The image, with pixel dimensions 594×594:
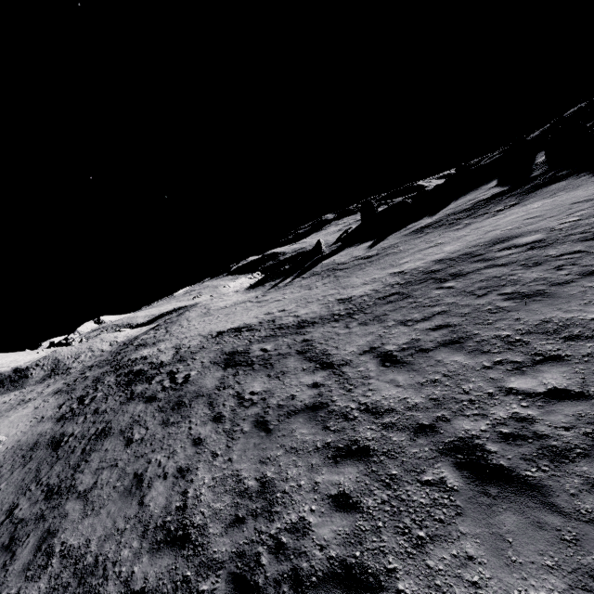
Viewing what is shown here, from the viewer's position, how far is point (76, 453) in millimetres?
12297

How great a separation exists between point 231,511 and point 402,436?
152 inches

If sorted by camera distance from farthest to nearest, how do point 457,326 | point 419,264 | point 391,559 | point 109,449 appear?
point 419,264 > point 109,449 > point 457,326 > point 391,559

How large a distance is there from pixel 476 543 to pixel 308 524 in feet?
8.51

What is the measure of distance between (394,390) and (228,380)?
25.7 ft

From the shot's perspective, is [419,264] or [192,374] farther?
[419,264]

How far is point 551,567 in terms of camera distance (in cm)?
321

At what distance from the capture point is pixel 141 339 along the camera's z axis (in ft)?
100

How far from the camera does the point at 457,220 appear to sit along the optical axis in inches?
973

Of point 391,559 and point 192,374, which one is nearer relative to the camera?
point 391,559

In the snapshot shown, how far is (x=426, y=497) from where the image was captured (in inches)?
178

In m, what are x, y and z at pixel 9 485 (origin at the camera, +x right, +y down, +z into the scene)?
(-11.68, 7.68, 12.08)

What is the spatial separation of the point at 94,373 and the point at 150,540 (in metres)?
22.6

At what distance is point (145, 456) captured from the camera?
390 inches

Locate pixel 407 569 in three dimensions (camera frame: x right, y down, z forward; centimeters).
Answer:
(143, 351, 383)

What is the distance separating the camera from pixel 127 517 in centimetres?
753

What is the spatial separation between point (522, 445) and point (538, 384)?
1.46 meters

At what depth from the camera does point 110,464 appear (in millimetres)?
10414

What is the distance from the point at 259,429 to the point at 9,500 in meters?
10.7

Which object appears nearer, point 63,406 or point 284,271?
point 63,406

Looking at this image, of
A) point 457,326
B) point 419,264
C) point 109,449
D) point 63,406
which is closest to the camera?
point 457,326

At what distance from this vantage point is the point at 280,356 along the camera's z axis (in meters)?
12.7

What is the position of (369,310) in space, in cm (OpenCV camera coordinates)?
(328, 61, 1338)
